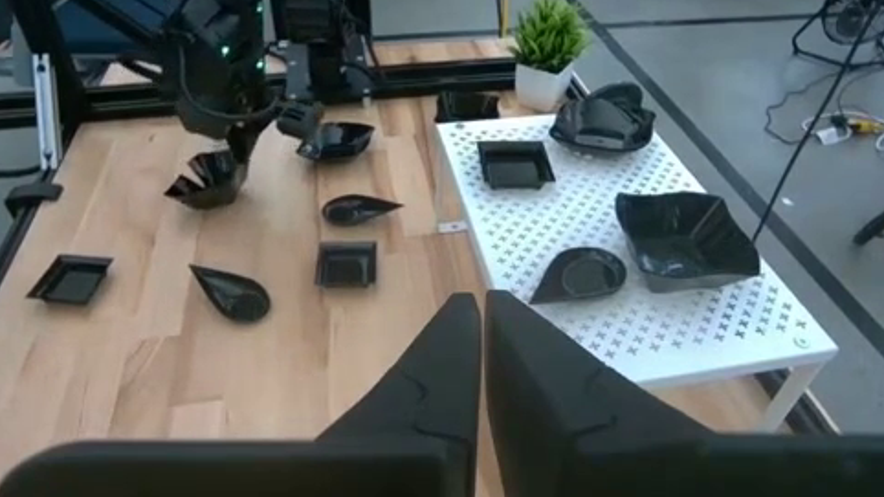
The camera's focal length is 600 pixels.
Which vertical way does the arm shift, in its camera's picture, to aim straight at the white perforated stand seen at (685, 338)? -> Down, in its own frame.
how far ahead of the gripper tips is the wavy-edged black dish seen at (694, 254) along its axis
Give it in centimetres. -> Roughly 29.9 cm.
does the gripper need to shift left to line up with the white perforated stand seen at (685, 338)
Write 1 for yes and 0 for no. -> 0
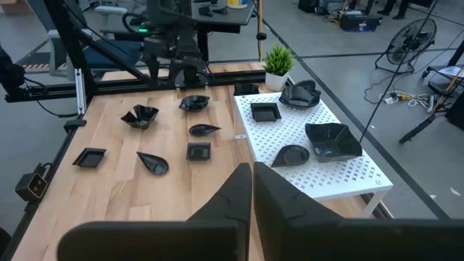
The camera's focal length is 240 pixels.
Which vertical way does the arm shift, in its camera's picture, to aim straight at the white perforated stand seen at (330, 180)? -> Down, in its own frame.
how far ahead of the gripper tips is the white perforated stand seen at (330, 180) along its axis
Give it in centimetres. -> Roughly 25.5 cm.
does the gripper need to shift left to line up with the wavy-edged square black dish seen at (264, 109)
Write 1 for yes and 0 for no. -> 0
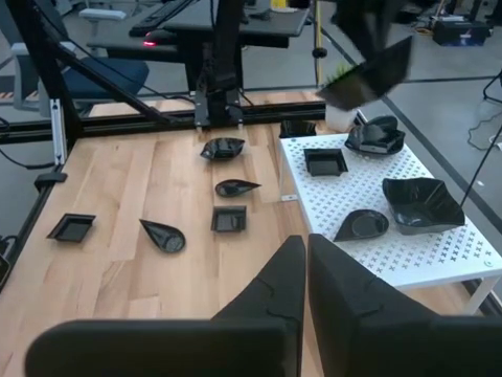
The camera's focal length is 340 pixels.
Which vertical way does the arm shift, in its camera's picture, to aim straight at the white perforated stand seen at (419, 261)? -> Down, in its own frame.
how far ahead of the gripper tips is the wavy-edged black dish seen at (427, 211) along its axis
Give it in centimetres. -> Roughly 30.1 cm.
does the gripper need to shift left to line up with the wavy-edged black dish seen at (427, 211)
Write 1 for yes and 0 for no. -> 0
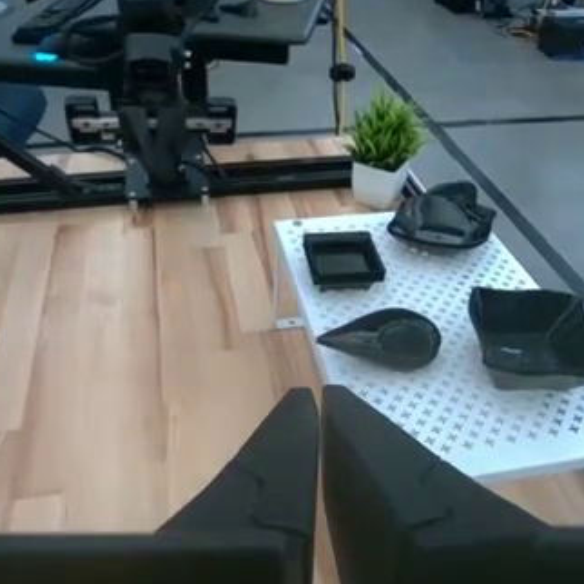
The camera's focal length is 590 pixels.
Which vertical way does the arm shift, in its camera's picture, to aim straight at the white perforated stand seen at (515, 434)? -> Down, in its own frame.
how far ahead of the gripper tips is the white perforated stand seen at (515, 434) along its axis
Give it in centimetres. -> Roughly 25.3 cm.
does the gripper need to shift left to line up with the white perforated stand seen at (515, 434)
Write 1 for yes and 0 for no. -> 0
